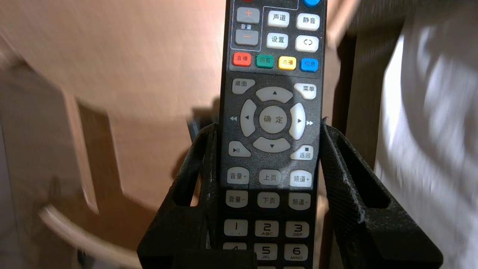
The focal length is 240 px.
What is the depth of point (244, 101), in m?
0.09
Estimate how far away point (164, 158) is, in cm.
36.7
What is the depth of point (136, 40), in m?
0.24
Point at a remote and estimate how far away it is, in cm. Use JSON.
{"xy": [274, 29], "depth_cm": 9.2}
